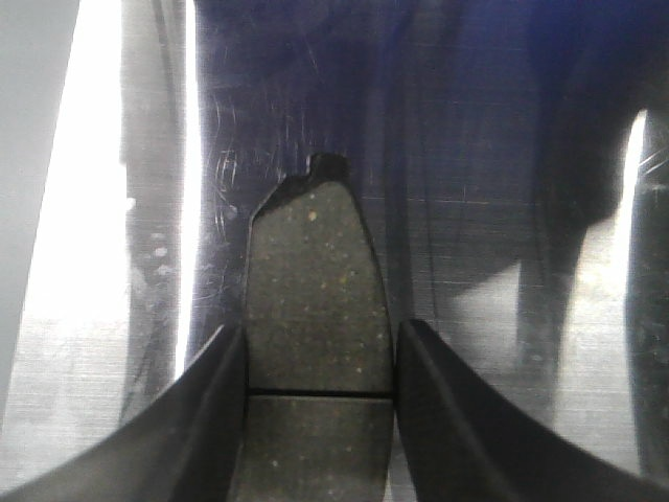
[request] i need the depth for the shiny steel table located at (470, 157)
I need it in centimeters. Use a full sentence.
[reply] In camera coordinates, the shiny steel table located at (470, 157) has a depth of 27.7 cm.
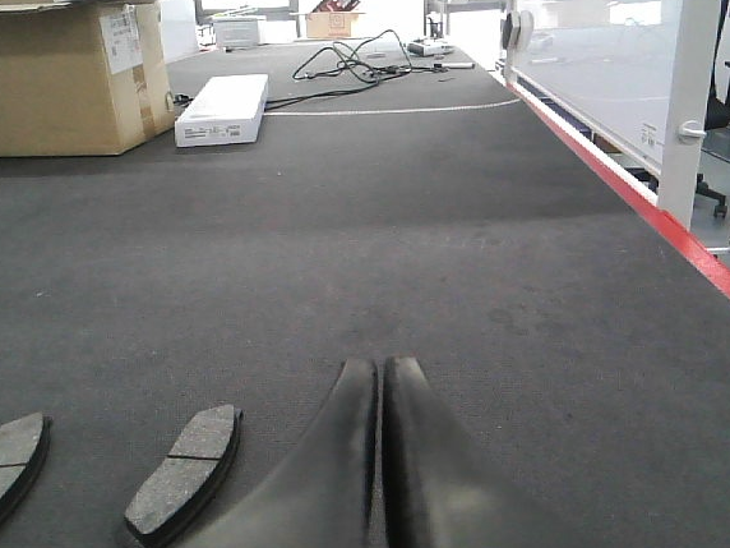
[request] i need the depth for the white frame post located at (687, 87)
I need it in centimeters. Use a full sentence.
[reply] In camera coordinates, the white frame post located at (687, 87) has a depth of 69.0 cm.
